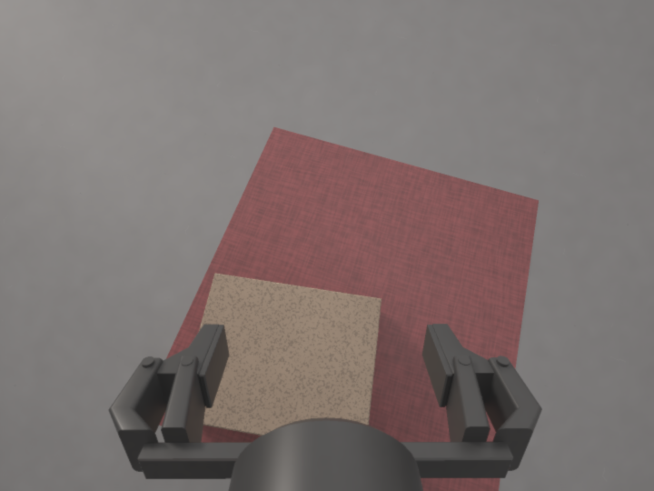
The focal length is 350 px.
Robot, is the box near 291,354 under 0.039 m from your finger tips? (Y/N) N
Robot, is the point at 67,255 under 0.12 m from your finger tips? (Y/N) N
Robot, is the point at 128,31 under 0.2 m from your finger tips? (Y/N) N
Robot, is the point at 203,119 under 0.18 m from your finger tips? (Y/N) N
